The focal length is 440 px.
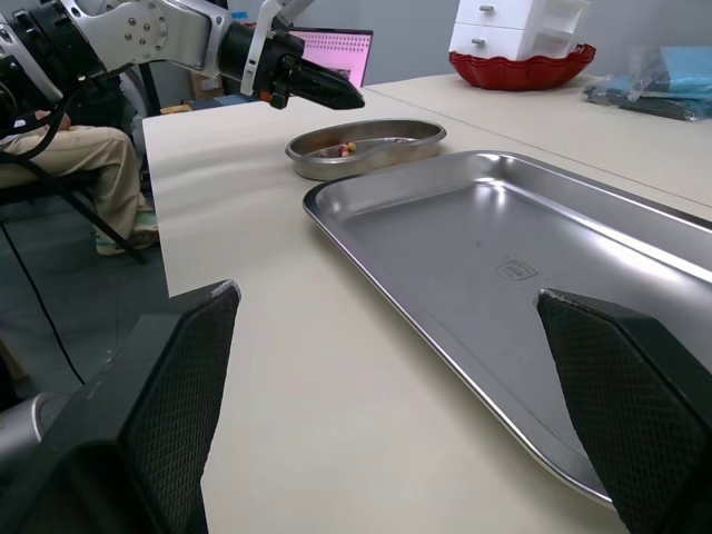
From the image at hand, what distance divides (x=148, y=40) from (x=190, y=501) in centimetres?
40.3

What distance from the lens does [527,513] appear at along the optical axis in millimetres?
144

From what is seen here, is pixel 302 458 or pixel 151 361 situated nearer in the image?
pixel 151 361

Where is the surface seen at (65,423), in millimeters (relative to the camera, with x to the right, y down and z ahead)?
(-37, 20, 56)

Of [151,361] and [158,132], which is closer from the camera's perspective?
[151,361]

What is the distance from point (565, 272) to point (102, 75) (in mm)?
396

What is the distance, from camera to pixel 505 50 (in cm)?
68.0

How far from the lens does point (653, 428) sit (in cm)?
6.4

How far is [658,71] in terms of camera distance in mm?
551

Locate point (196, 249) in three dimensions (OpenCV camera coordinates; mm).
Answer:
(-118, -13, 326)

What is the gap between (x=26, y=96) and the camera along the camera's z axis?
1.126 ft

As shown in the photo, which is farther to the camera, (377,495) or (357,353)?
(357,353)

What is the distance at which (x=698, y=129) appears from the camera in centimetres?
49.1

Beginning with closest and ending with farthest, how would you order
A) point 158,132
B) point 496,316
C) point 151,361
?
1. point 151,361
2. point 496,316
3. point 158,132

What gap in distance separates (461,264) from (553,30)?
56.6 centimetres

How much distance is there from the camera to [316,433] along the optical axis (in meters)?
0.18

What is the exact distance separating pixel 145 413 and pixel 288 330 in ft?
0.59

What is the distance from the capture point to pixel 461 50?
30.24 inches

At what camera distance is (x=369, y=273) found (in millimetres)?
245

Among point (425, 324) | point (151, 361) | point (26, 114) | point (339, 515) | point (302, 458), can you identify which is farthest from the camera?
point (26, 114)

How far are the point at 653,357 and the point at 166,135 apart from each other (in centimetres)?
66.7

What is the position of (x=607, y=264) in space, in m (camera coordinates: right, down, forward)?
(0.162, -0.002, 0.272)
